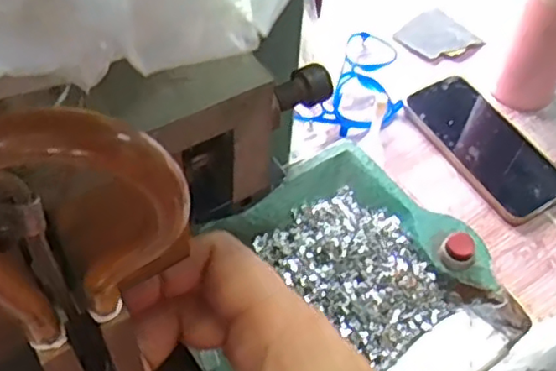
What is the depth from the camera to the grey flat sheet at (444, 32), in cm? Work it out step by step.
Edge pixels: (393, 37), (484, 44)
Actual span across the line of sight: about 9.7 cm
Span in pixels = sqrt((484 - 393)^2 + (44 - 37)^2) = 91 px
Focal length: about 630 px
Distance from the camera = focal length * actual span / span in pixels = 630 * 9.7 / 91 = 67.2 cm
